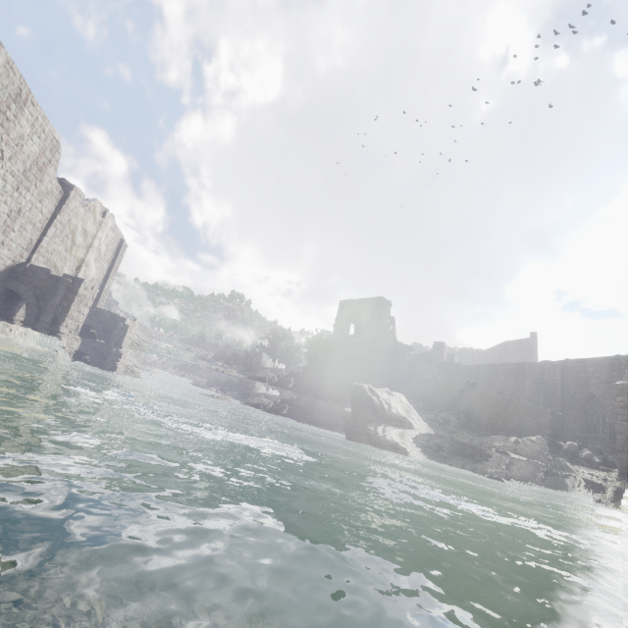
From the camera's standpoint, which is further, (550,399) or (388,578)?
(550,399)

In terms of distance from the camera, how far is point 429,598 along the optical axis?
4039 millimetres

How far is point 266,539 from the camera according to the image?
4.25m

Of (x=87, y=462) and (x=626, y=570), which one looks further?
(x=626, y=570)

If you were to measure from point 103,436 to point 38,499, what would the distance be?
1.82 meters

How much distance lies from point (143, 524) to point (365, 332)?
30.2 m

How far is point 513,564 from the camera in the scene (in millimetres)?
6090

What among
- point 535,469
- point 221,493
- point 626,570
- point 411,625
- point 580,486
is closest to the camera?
point 411,625

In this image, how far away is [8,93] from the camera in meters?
13.3

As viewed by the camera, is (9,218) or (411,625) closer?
(411,625)

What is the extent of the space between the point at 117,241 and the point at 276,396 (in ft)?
68.3

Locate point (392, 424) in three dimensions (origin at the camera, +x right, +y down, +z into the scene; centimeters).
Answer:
(343, 480, 1365)

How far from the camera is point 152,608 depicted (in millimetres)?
2367

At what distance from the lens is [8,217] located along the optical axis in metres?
15.2

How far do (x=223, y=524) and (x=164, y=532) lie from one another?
910 millimetres

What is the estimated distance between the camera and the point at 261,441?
40.2 ft

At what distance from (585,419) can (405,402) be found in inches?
823

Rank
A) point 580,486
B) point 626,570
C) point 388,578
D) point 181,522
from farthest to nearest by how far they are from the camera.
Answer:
point 580,486 > point 626,570 > point 388,578 > point 181,522

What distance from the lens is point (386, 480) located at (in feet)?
36.0

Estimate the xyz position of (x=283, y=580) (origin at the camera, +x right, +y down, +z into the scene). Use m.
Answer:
(-0.33, 2.88, 3.39)

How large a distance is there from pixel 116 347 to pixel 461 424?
87.3ft

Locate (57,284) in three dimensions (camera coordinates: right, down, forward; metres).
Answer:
(-13.82, -1.61, 16.91)

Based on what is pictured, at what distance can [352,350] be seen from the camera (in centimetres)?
3294
